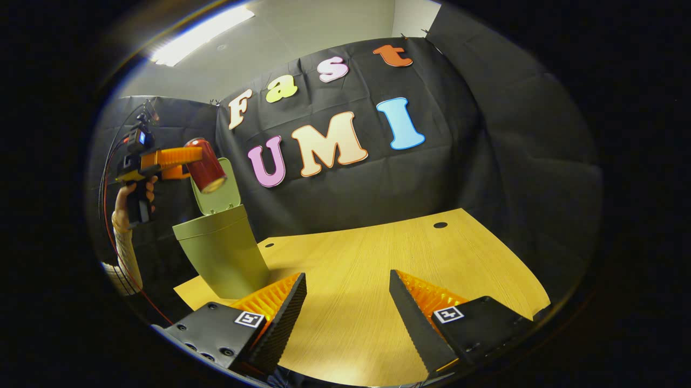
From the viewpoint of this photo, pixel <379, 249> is 0.563 metres away.
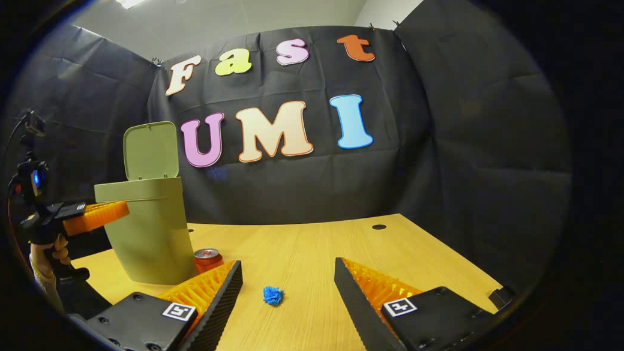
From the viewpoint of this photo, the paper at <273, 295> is 0.291 metres away.
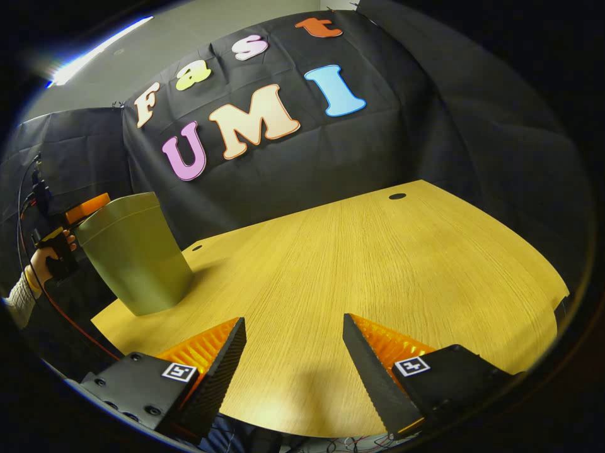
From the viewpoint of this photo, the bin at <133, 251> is 0.311 metres away.
